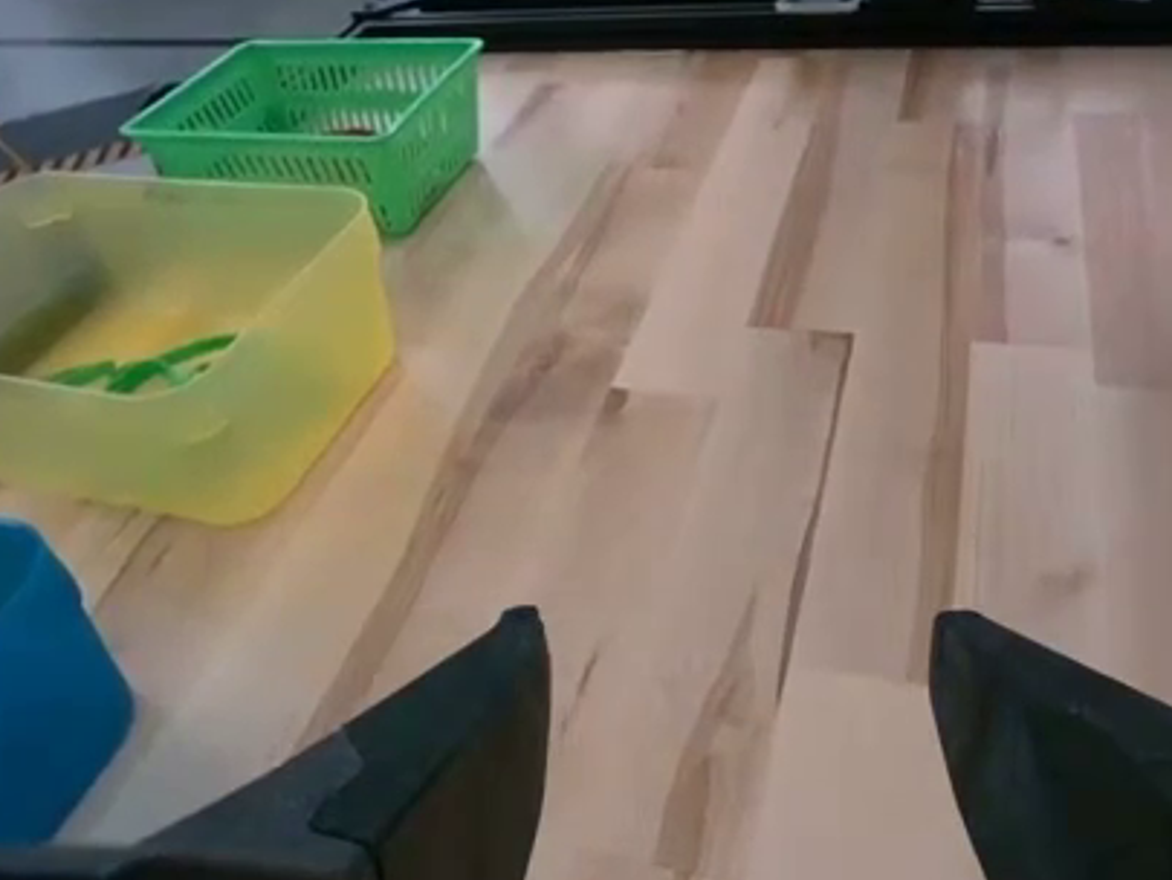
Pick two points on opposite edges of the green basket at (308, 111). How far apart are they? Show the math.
True span ≈ 16.6 cm
Opposite edges: (128, 137), (476, 137)
Span in the image = 476 − 128 = 348 px
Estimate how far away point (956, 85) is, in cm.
50.7
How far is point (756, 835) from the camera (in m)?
0.232
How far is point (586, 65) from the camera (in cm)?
58.5
